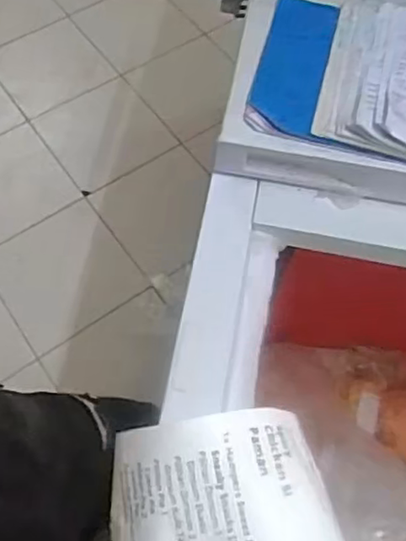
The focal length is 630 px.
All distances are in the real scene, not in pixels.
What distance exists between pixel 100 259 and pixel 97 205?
0.147 meters

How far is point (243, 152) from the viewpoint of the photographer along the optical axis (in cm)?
65.1

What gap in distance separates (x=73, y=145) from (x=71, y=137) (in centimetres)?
3.2

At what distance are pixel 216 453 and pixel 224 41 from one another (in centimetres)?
176.6

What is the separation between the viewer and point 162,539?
192mm

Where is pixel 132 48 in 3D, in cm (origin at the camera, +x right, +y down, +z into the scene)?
(-20.6, -65.1, 179.1)

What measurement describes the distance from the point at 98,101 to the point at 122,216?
14.92 inches

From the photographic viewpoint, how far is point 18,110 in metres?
1.685

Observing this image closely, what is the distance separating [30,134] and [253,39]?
1107 mm

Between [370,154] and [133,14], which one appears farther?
[133,14]

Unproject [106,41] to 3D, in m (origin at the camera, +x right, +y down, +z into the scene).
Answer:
(-0.287, -0.680, 1.812)

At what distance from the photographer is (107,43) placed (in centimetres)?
180.6

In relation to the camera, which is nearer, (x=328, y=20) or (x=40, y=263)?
(x=328, y=20)

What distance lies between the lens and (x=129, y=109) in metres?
1.685

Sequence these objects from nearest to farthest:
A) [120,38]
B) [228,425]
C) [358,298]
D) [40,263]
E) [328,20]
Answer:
[228,425], [328,20], [358,298], [40,263], [120,38]

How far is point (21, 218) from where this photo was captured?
1534 millimetres

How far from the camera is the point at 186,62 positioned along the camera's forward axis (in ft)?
5.841

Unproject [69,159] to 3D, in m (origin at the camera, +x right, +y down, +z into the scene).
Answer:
(-0.348, -0.289, 1.614)

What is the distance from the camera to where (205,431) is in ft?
0.625

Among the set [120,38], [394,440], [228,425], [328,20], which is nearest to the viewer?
[228,425]

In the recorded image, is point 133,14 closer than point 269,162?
No

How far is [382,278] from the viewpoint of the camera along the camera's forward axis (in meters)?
1.206

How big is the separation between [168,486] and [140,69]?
1685mm
